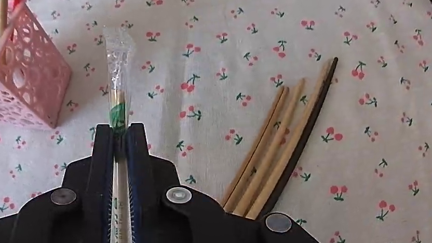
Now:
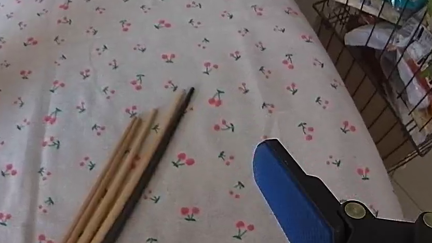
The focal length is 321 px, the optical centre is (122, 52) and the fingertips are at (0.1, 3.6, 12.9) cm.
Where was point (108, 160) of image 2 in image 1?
[257, 134]
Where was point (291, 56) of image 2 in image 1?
[420, 32]
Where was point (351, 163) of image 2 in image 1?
out of view
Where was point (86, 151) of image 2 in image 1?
[231, 123]
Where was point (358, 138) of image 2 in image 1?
out of view
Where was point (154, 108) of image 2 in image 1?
[301, 78]
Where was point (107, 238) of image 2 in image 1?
[257, 220]
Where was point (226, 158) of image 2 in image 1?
[371, 134]
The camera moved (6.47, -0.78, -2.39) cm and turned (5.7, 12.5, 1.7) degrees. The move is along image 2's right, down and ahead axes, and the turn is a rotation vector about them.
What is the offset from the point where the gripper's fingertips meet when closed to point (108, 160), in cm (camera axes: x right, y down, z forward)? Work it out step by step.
Match in image 1: (257, 134)
Lens distortion: too large to triangulate
Estimated depth ≈ 25.0 cm
Right of the camera ≈ -1.1 cm
Down from the camera ≈ 8.8 cm
From the fingertips = (right, down, depth) - fingertips = (-1.1, 8.8, 25.0) - (0.1, 3.6, 12.9) = (-1.2, 5.2, 12.1) cm
Would the fingertips close on that exact spot? no
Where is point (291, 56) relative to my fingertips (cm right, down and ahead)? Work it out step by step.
Match in image 1: (420, 32)
Lens distortion: too large to triangulate
Estimated depth ≈ 28.7 cm
Right of the camera ≈ 16.8 cm
Down from the camera ≈ 0.4 cm
From the fingertips = (right, down, depth) - fingertips = (16.8, 0.4, 28.7) - (0.1, 3.6, 12.9) = (16.7, -3.2, 15.8) cm
Would the fingertips close on that exact spot? no
